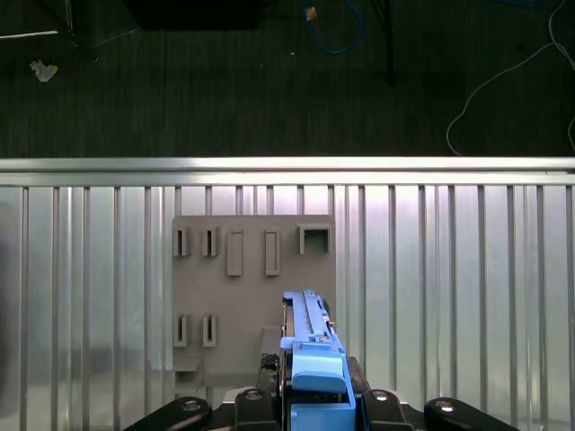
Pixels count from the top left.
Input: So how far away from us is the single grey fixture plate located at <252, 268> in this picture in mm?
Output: about 447mm
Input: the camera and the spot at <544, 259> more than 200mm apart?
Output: yes
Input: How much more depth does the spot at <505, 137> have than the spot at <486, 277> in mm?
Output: about 834mm
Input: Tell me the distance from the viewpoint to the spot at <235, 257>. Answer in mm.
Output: about 442mm
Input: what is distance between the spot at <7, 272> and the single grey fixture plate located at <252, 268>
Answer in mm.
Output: about 317mm
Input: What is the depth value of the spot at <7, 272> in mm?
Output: about 453mm
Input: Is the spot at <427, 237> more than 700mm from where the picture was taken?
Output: no
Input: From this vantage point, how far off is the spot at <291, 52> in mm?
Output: about 1278mm
